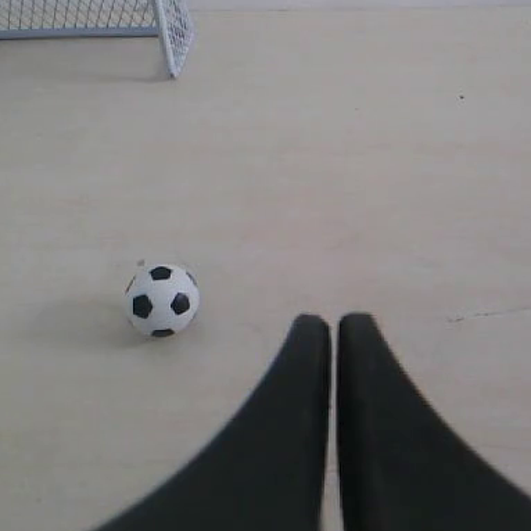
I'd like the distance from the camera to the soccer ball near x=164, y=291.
roughly 327 mm

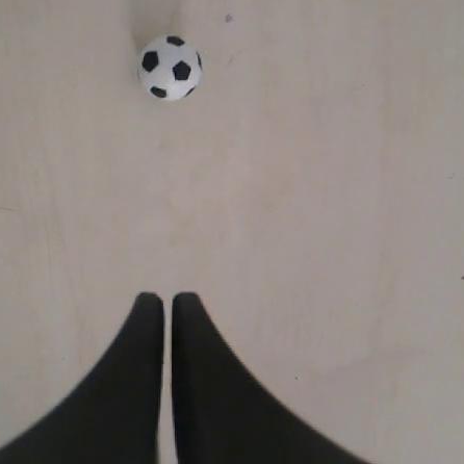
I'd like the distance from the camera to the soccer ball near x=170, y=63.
roughly 264 mm

